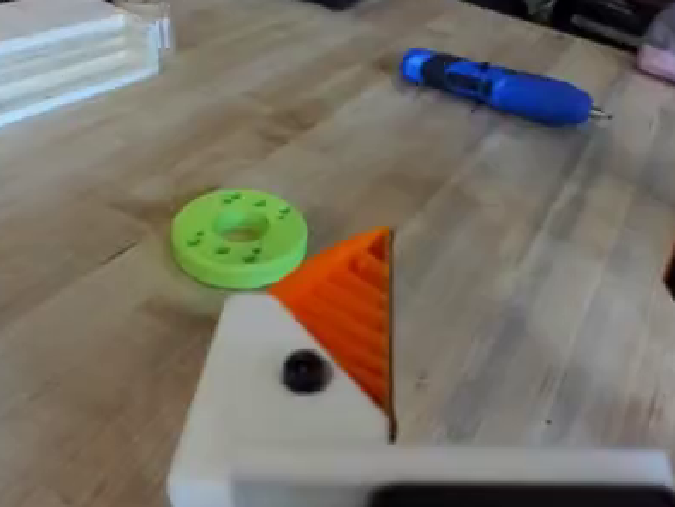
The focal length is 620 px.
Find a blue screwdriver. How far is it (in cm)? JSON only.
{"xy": [501, 86], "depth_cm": 66.0}
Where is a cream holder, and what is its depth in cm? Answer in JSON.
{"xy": [33, 55], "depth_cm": 54.7}
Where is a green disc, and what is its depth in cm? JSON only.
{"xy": [238, 237], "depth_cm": 43.8}
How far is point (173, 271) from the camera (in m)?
0.410
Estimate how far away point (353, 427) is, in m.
0.098
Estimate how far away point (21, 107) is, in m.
0.533
